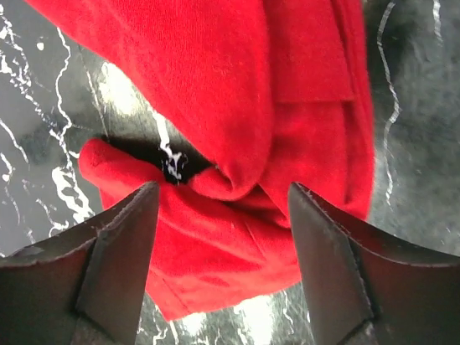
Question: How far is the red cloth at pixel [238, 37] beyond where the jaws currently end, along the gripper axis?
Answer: Roughly 45 mm.

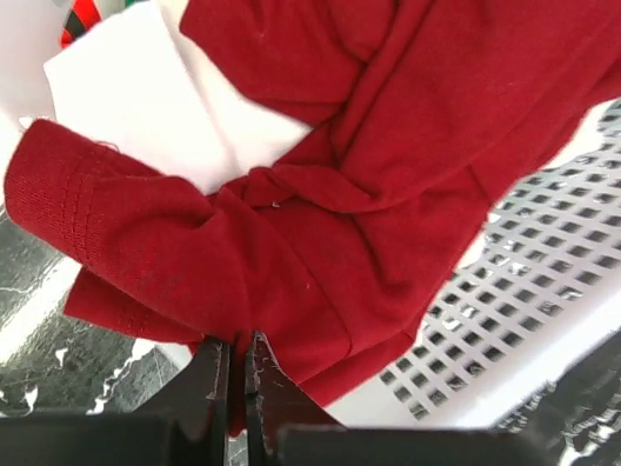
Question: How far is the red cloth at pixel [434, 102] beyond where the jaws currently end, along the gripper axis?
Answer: Roughly 77 mm.

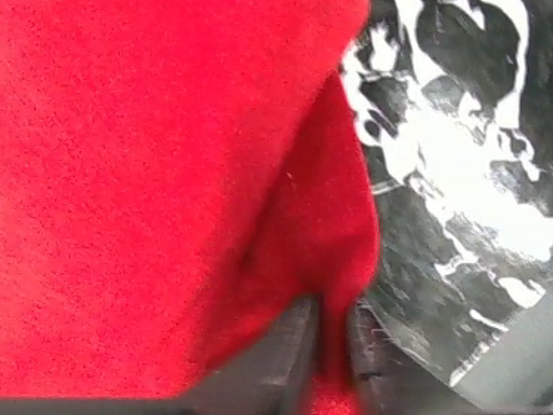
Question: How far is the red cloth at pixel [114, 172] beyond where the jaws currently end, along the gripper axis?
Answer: Roughly 16 mm.

